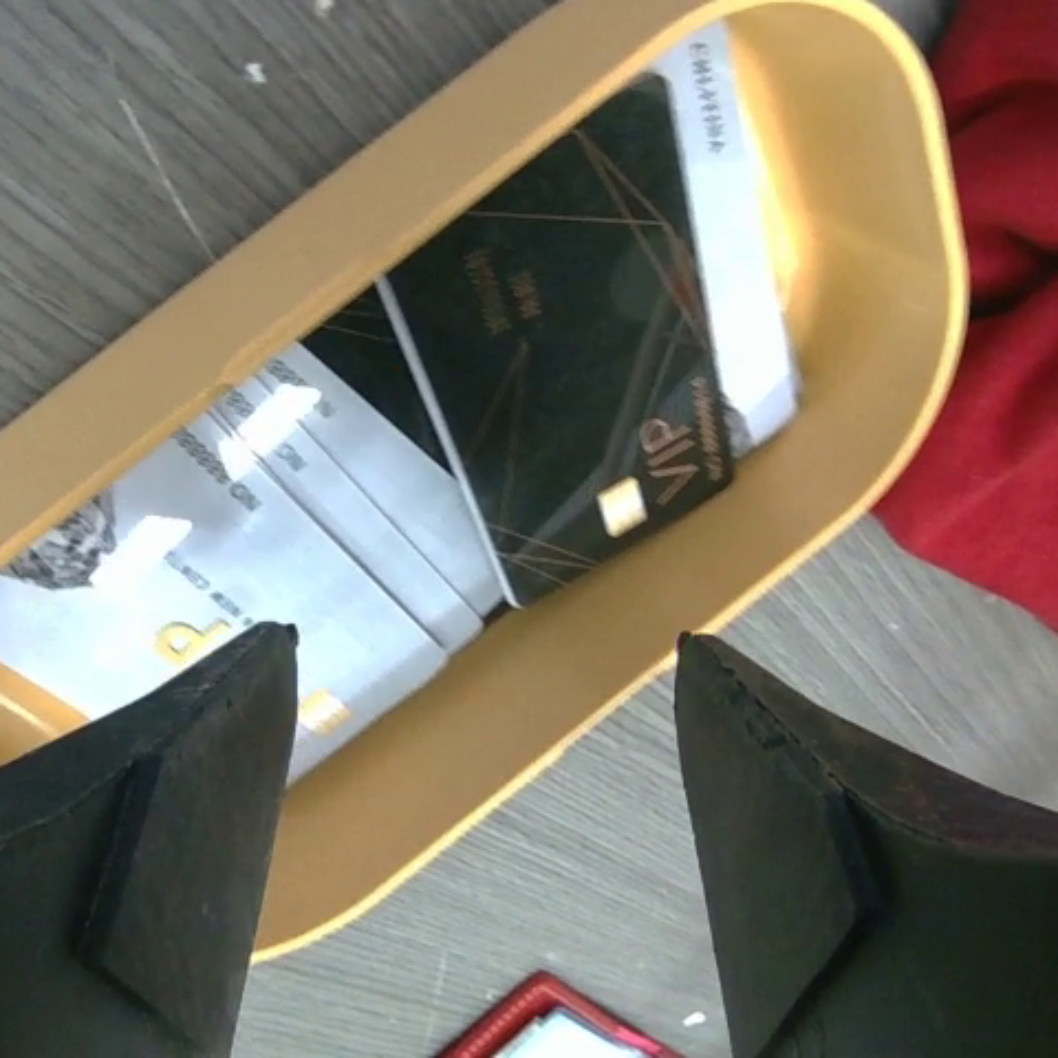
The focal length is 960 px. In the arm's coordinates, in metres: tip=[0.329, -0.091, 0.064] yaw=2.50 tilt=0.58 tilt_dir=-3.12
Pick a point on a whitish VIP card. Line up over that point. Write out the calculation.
Whitish VIP card: at (721, 159)
Where the gripper would land: (395, 543)
Gap right in the image ≈ 0.061 m
Gap up in the image ≈ 0.064 m
Image right, in the arm's axes = (cos(yaw), sin(yaw)) = (cos(2.50), sin(2.50)) = (-0.801, 0.598)
Image up, in the arm's axes = (-sin(yaw), cos(yaw)) = (-0.598, -0.801)
Move = gap right × image right + gap up × image up = 0.061 × (-0.801, 0.598) + 0.064 × (-0.598, -0.801) = (-0.087, -0.015) m
Target = tip + move = (0.329, -0.091) + (-0.087, -0.015) = (0.242, -0.106) m
Distance to move = √((-0.087)² + (-0.015)²) = 0.088 m
Lined up before the move (within 0.02 m)? 0.088 ≥ 0.02, so no
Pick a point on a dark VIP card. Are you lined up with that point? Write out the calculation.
Dark VIP card: at (547, 309)
Where the gripper would land: (395, 543)
Gap right in the image ≈ 0.027 m
Gap up in the image ≈ 0.042 m
Image right, in the arm's axes = (cos(yaw), sin(yaw)) = (cos(2.50), sin(2.50)) = (-0.801, 0.598)
Image up, in the arm's axes = (-sin(yaw), cos(yaw)) = (-0.598, -0.801)
Move = gap right × image right + gap up × image up = 0.027 × (-0.801, 0.598) + 0.042 × (-0.598, -0.801) = (-0.047, -0.017) m
Target = tip + move = (0.329, -0.091) + (-0.047, -0.017) = (0.282, -0.108) m
Distance to move = √((-0.047)² + (-0.017)²) = 0.050 m
Lined up (within 0.02 m)? 0.050 ≥ 0.02, so no
